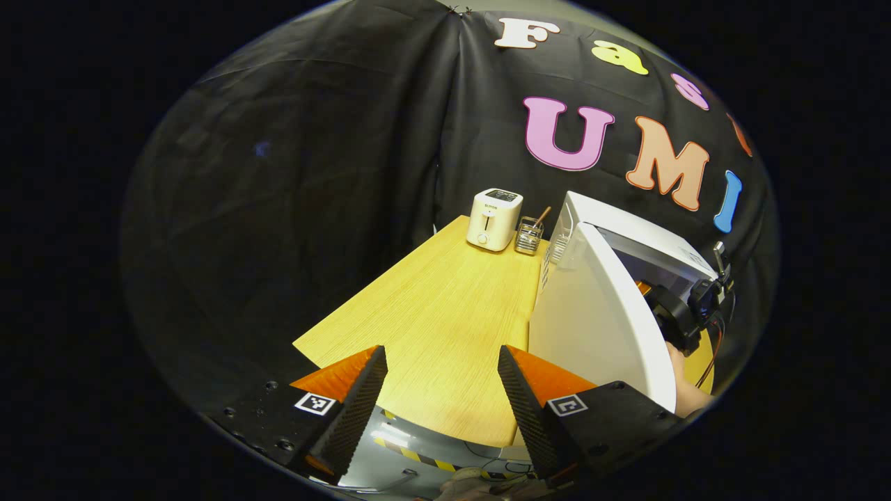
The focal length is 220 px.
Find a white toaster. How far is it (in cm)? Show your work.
Location: (493, 219)
Edge pixels: (471, 214), (515, 225)
Apparent size = √((515 − 471)² + (225 − 214)²) = 45 px
Physical size ≈ 12.7 cm
Distance = focal length × physical size / apparent size = 220 × 12.7 / 45 = 62.1 cm
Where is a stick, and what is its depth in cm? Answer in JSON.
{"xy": [542, 216], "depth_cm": 67.5}
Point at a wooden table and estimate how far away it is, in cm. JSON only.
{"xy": [431, 313], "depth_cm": 39.7}
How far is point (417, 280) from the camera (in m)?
0.478
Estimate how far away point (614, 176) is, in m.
0.544
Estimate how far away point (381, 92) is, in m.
0.441
